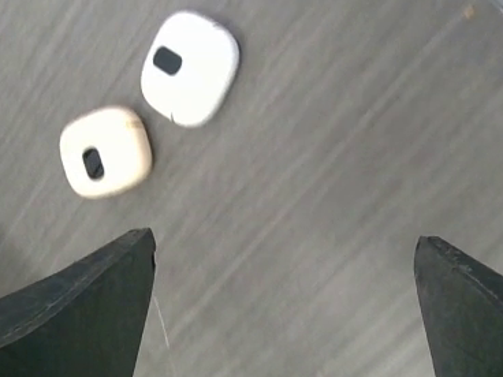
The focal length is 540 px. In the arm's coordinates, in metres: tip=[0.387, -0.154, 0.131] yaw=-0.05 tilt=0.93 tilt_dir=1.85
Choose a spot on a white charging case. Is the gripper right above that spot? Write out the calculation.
White charging case: at (103, 145)
Going straight down, the gripper lands at: (380, 220)
Gap right in the picture ≈ -0.141 m
Gap up in the picture ≈ 0.036 m
Picture right, in the arm's axes = (cos(yaw), sin(yaw)) = (cos(-0.05), sin(-0.05)) = (0.999, -0.050)
Picture up, in the arm's axes = (-sin(yaw), cos(yaw)) = (0.050, 0.999)
Move = gap right × picture right + gap up × picture up = -0.141 × (0.999, -0.050) + 0.036 × (0.050, 0.999) = (-0.139, 0.043) m
New position = tip + move = (0.387, -0.154) + (-0.139, 0.043) = (0.248, -0.111) m
Distance to move = √((-0.139)² + 0.043²) = 0.145 m
Lined up (within 0.02 m)? 0.145 ≥ 0.02, so no
